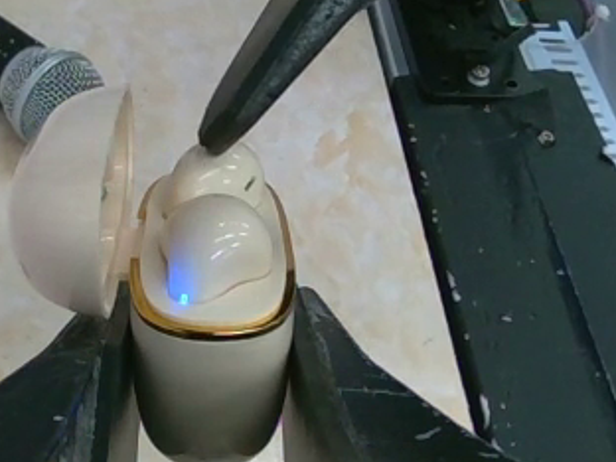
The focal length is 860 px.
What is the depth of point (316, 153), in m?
0.466
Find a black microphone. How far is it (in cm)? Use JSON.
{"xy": [22, 72], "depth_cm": 41.6}
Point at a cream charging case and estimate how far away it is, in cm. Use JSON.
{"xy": [214, 342], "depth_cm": 10.6}
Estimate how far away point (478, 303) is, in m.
0.415
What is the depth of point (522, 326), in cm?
40.9
